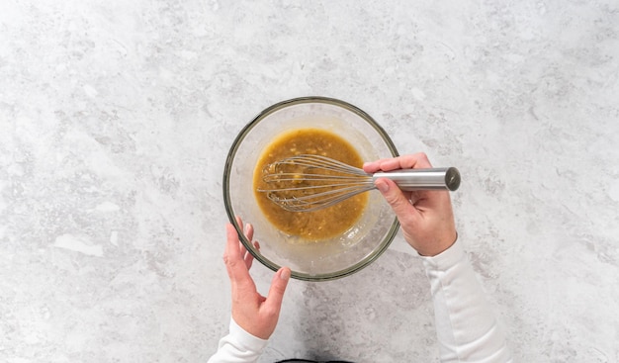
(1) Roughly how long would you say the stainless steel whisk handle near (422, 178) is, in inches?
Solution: 3.8 inches
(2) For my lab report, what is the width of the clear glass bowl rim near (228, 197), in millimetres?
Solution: 244 millimetres
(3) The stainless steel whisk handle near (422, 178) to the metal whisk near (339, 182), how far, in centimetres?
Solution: 19.9 centimetres
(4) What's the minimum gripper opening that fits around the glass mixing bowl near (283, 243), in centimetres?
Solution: 24.8 centimetres
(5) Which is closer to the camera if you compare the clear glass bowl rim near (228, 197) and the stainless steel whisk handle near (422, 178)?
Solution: the stainless steel whisk handle
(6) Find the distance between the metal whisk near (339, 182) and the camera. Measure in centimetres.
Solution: 105.5 centimetres
